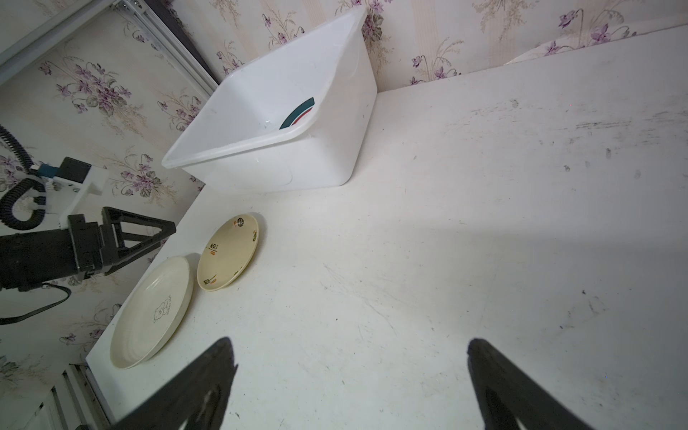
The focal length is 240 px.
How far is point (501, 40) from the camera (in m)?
0.424
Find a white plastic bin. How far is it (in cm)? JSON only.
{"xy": [309, 87], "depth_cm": 60.9}
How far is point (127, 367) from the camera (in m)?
0.413
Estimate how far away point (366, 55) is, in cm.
45.6
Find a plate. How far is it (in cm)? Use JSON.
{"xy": [151, 314], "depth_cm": 49.2}
